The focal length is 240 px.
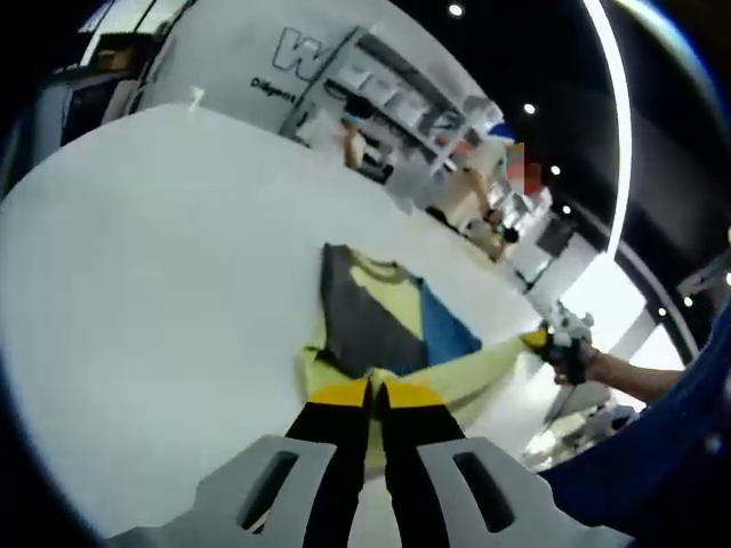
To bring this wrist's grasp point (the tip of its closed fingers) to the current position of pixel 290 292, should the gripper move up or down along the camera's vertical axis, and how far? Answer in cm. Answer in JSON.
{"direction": "up", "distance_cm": 3.1}

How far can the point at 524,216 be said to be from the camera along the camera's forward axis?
157.38 inches

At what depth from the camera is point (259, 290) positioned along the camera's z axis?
0.750ft

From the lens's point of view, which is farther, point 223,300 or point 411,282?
point 411,282

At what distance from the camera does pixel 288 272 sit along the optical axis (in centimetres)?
27.7

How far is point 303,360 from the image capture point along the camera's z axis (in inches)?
7.83

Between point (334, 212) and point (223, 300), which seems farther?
point (334, 212)

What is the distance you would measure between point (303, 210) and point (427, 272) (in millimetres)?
325

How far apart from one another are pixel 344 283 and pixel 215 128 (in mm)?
644

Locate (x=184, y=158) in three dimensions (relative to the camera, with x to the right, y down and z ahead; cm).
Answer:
(-34.2, -21.4, 30.9)

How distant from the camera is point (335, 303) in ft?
0.896

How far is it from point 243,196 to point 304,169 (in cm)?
35.9

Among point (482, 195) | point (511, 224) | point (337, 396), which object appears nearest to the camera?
point (337, 396)

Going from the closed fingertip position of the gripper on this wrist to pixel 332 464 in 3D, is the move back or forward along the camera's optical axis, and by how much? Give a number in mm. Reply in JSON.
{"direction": "back", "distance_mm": 71}

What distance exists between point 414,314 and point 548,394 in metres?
0.525

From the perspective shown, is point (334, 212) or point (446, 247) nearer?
point (334, 212)

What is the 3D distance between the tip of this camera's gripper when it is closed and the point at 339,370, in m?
0.099

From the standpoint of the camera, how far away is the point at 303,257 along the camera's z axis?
12.56 inches

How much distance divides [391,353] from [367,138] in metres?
2.893

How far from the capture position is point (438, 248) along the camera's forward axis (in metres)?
0.867

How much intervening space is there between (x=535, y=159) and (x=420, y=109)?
271.1 cm

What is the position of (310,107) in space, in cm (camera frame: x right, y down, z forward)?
(-60.0, -163.8, 192.9)

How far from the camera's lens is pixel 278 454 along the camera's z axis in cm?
5.2

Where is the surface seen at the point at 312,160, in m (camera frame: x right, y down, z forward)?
(-0.215, -0.419, 0.805)

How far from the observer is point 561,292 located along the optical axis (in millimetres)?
3855

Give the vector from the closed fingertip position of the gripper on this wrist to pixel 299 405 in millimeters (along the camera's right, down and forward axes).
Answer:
(-53, 51, 39)

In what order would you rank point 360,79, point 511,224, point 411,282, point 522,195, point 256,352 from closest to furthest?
point 256,352
point 411,282
point 360,79
point 522,195
point 511,224
